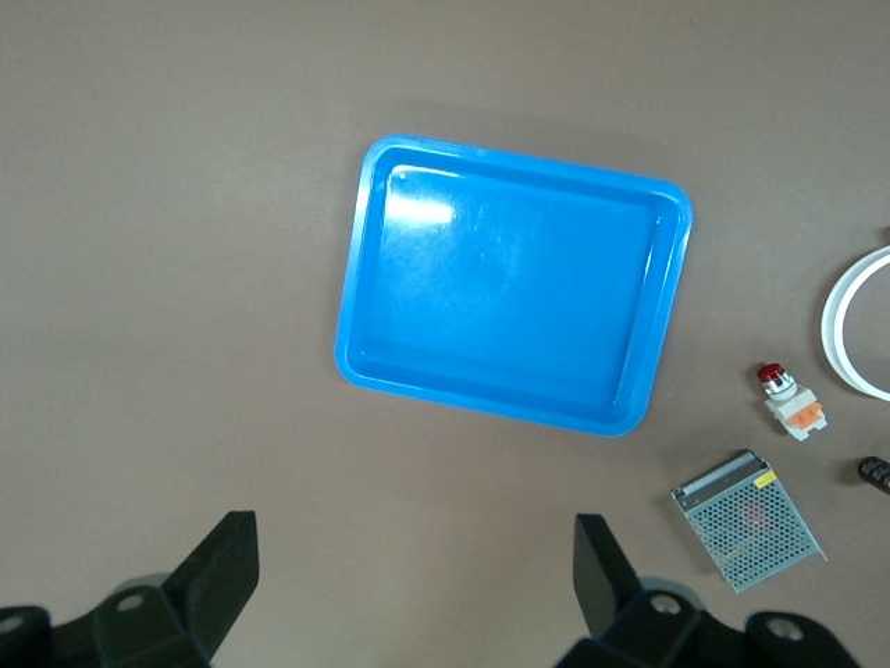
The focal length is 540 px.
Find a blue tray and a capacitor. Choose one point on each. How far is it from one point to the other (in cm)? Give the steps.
Blue tray: pixel (511, 285), depth: about 57.7 cm
Capacitor: pixel (869, 473), depth: about 56.0 cm
Difference across the image: about 42.4 cm
Depth difference = 57.7 - 56.0 = 1.7 cm
Total distance = sqrt(difference across the image^2 + depth difference^2) = sqrt(42.4^2 + 1.7^2) = 42.4 cm
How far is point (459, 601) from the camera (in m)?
0.637
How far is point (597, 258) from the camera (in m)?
0.566
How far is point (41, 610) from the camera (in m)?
0.103
